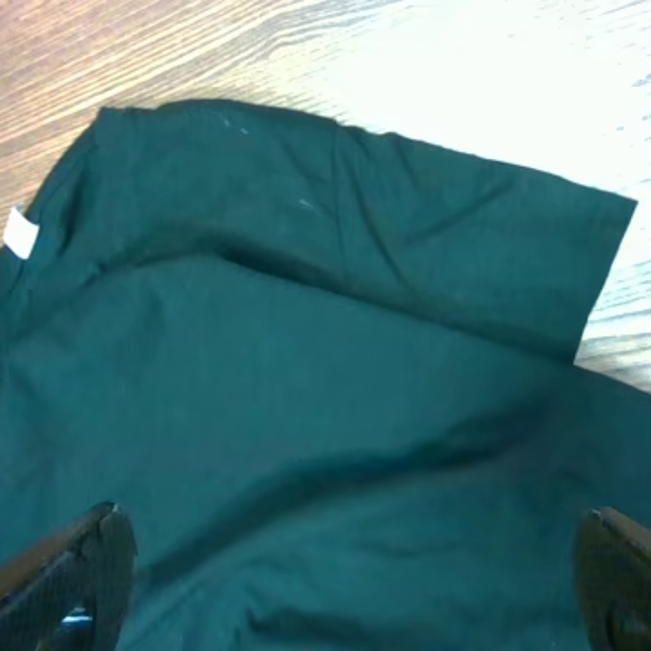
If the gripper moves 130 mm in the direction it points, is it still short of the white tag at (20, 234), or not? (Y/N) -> Y
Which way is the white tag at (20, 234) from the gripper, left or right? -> left
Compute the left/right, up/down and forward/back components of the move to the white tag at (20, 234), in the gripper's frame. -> left by 223 mm, down by 37 mm, forward by 306 mm
